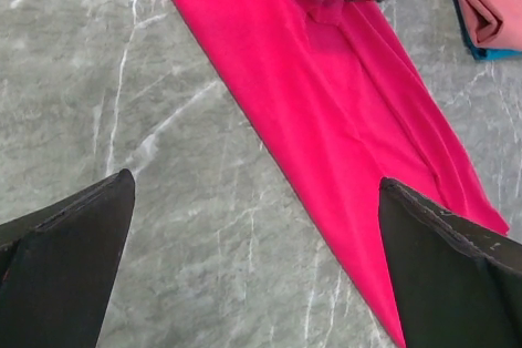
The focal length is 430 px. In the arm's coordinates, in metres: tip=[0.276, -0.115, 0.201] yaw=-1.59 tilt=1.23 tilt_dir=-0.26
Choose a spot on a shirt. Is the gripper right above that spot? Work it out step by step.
Shirt: pixel (284, 53)
Going straight down, the gripper lands at: (110, 217)
Offset right in the picture ~ 0.134 m
Offset up in the picture ~ 0.156 m
Picture right, in the arm's axes = (cos(yaw), sin(yaw)) = (cos(-1.59), sin(-1.59)) = (-0.019, -1.000)
Picture up, in the arm's axes = (-sin(yaw), cos(yaw)) = (1.000, -0.019)
Move = offset right * picture right + offset up * picture up = 0.134 * (-0.019, -1.000) + 0.156 * (1.000, -0.019) = (0.153, -0.137) m
Goal = tip + move = (0.276, -0.115) + (0.153, -0.137) = (0.429, -0.252) m
Length of the move = sqrt(0.153**2 + (-0.137)**2) = 0.205 m
Lined up (within 0.02 m)? 0.205 >= 0.02, so no
